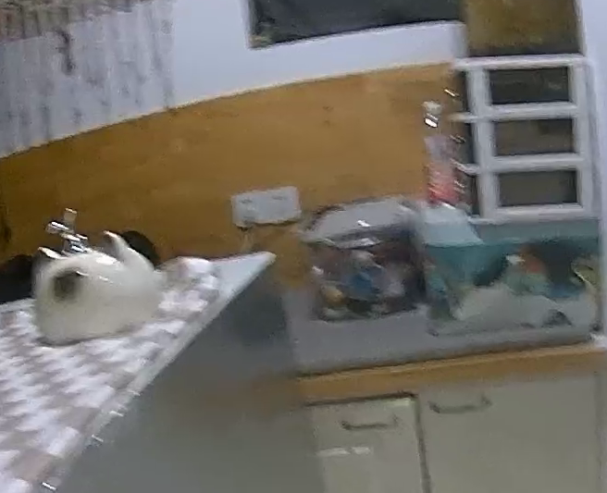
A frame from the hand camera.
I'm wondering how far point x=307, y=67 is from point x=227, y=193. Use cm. 38.5cm
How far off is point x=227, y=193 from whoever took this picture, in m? 1.793m
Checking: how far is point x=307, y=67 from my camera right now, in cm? 173.4cm
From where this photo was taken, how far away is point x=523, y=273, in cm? 118.0cm
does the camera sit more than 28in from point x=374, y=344 yep
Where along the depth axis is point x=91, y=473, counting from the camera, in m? 0.475m
